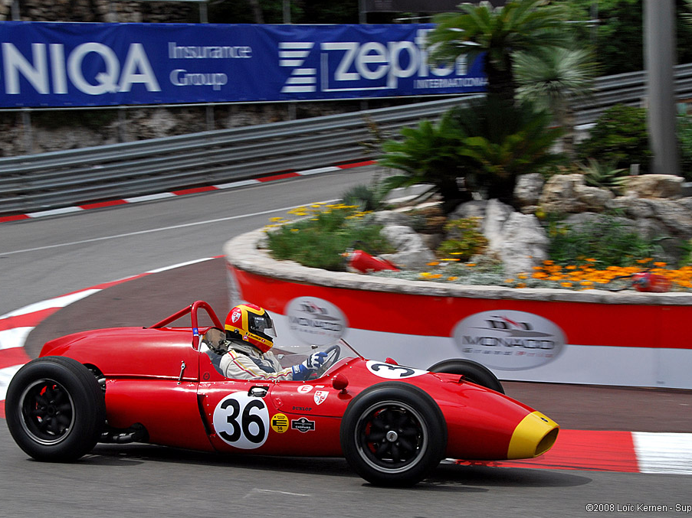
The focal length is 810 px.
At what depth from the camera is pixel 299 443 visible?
16.9 ft

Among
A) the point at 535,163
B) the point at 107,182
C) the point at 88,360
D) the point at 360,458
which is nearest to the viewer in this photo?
the point at 360,458

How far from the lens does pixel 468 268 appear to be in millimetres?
8508

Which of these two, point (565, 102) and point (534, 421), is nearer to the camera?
point (534, 421)

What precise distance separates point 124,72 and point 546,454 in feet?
46.2

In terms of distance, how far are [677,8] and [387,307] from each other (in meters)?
20.9

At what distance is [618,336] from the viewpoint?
23.3 ft

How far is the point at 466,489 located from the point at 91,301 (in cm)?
673

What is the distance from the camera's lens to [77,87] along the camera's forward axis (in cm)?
1686

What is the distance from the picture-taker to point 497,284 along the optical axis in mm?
7890

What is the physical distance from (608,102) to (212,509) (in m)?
19.1

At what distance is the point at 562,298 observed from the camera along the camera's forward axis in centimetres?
718

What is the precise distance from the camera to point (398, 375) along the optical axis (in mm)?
5241

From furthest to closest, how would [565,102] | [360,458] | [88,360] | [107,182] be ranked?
[107,182] > [565,102] > [88,360] > [360,458]

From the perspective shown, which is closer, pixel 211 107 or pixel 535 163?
pixel 535 163

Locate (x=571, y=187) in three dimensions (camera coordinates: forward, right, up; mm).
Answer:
(9857, 2733, 864)

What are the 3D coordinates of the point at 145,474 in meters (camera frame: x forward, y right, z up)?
(5.21, -1.28, -1.38)

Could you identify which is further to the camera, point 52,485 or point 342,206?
point 342,206

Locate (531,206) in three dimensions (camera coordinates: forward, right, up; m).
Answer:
(9.95, 2.27, 0.64)

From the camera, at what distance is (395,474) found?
476cm

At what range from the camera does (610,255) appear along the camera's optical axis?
8889mm

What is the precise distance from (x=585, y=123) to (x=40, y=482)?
1779 cm

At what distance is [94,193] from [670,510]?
45.8 ft
